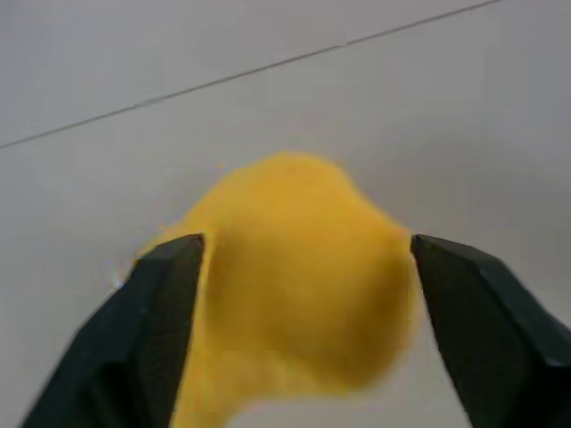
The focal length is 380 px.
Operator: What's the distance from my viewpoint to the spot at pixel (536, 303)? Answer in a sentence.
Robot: The spot at pixel (536, 303) is at a depth of 0.065 m.
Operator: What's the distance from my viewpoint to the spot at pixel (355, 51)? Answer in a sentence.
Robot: The spot at pixel (355, 51) is at a depth of 0.231 m.
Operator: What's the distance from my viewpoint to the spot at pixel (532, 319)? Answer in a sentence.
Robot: The spot at pixel (532, 319) is at a depth of 0.063 m.
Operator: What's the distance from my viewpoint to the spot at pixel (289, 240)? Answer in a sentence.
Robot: The spot at pixel (289, 240) is at a depth of 0.104 m.
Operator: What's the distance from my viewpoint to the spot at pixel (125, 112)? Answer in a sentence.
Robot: The spot at pixel (125, 112) is at a depth of 0.277 m.
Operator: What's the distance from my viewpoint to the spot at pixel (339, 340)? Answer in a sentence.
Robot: The spot at pixel (339, 340) is at a depth of 0.094 m.
